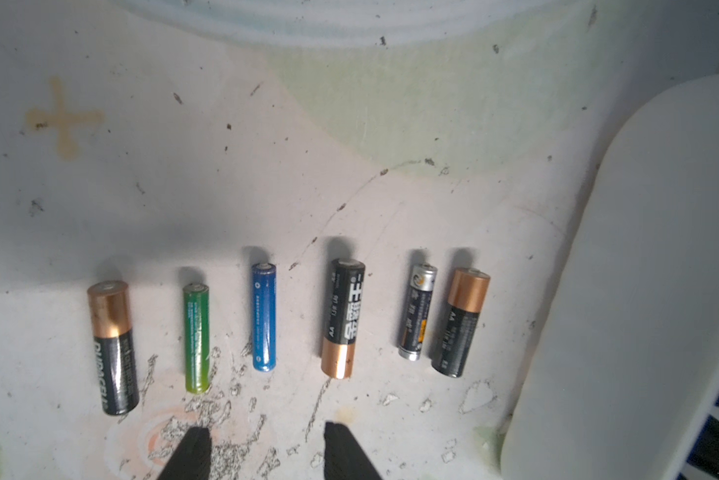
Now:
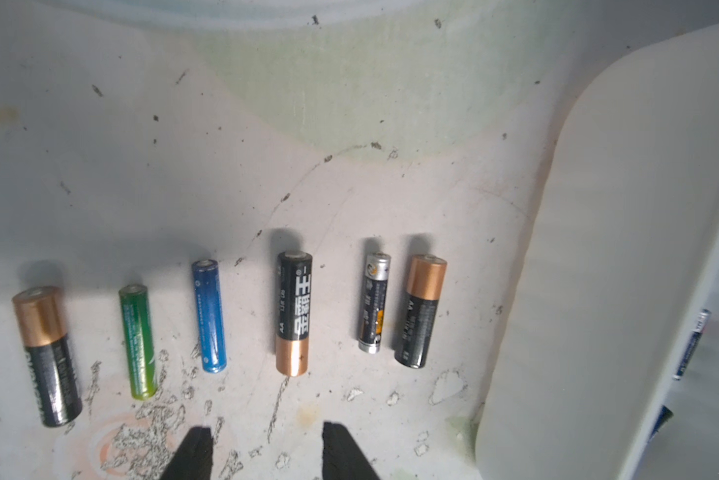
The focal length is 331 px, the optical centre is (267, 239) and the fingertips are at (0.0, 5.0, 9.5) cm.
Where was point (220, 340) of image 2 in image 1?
[272, 341]
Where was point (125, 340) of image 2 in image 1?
[184, 336]
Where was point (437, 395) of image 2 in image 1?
[468, 404]
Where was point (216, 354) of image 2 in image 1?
[268, 354]
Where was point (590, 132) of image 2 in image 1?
[636, 160]
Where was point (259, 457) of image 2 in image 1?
[296, 455]
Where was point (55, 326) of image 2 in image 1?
[123, 319]
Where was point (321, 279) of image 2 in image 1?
[368, 287]
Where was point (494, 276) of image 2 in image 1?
[530, 292]
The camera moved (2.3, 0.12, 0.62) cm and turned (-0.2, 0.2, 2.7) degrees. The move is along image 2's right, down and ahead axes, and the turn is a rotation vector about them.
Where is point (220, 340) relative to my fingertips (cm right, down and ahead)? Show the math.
In image 1: (272, 341)
Lens distortion: small
Corrected for the turn = (272, 341) rotated by (0.2, -0.2, -2.7) degrees = (276, 339)
Disparity in x = 276 - 220 = 56 px
Pixels from centre = 276 - 267 = 9 px
Depth = (focal length * move right - pixels from centre * move ahead) / disparity = (331 * 2.3 - 9 * 0.62) / 56 = (761.3 - 5.58) / 56 = 755.72 / 56 = 13.5 cm
Right of the camera ~ -1.9 cm
Down from the camera ~ 3.8 cm
From the fingertips = (right, down, depth) - fingertips = (-1.9, 3.8, 13.5) - (0.0, 5.0, 9.5) = (-1.9, -1.2, 4.0) cm
Would closing now pinch that exact spot? no
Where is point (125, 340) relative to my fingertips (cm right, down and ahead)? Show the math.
In image 1: (184, 336)
Lens distortion: small
Corrected for the turn = (184, 336) rotated by (0.2, -0.2, -2.7) degrees = (187, 339)
Disparity in x = 187 - 125 = 62 px
Pixels from centre = 187 - 267 = -80 px
Depth = (focal length * move right - pixels from centre * move ahead) / disparity = (331 * 2.3 - (-80) * 0.62) / 62 = (761.3 - (-49.6)) / 62 = 810.9 / 62 = 13.1 cm
Right of the camera ~ -5.6 cm
Down from the camera ~ 3.7 cm
From the fingertips = (right, down, depth) - fingertips = (-5.6, 3.7, 13.1) - (0.0, 5.0, 9.5) = (-5.6, -1.3, 3.6) cm
Would closing now pinch that exact spot? no
